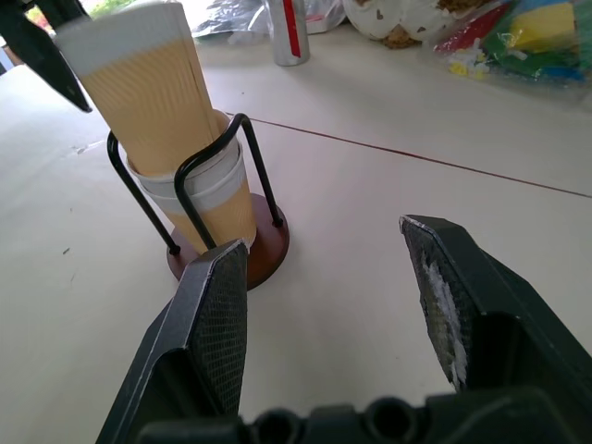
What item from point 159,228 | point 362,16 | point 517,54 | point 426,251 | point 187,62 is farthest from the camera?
point 362,16

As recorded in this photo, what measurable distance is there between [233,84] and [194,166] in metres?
0.310

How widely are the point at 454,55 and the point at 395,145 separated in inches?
6.75

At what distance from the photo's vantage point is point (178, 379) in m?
0.063

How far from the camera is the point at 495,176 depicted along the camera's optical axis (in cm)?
30.3

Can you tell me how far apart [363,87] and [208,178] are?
0.291 meters

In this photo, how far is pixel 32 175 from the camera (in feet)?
1.240

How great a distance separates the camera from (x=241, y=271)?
0.317 ft

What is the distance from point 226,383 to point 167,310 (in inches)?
0.75

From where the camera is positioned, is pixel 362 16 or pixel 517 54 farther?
pixel 362 16

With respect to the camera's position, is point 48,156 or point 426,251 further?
point 48,156

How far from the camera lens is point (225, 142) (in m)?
0.186

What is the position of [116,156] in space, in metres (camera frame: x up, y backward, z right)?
(0.035, -0.197, -0.095)

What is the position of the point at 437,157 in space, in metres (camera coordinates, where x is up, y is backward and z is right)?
(0.058, -0.329, 0.133)

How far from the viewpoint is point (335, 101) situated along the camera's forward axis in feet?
1.361

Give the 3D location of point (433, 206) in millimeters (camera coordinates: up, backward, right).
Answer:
(12, -291, 113)

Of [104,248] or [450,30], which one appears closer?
[104,248]

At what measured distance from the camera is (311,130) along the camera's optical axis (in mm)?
384

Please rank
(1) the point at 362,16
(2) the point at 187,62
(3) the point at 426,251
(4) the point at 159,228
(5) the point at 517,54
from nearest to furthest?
(3) the point at 426,251 → (2) the point at 187,62 → (4) the point at 159,228 → (5) the point at 517,54 → (1) the point at 362,16

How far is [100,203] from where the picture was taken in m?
0.339

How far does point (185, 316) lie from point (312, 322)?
180 millimetres

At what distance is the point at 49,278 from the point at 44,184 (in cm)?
13.1

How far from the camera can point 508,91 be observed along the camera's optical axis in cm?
38.0
